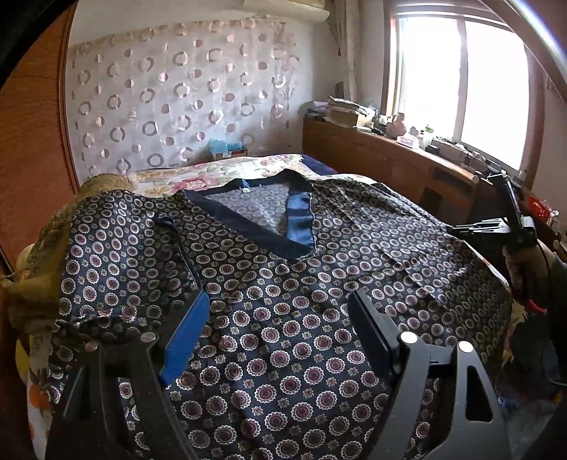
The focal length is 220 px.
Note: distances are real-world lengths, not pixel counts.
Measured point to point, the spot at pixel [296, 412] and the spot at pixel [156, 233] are 0.262 m apart.
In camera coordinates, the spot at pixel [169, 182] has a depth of 1.077 m.
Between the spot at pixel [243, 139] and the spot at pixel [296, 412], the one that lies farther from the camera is the spot at pixel [243, 139].
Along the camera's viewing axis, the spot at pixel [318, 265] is 0.242 m out.
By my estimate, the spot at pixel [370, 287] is 0.214 m from the camera.
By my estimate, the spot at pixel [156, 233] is 0.264 m from the camera.
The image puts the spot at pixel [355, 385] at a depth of 0.128 m.
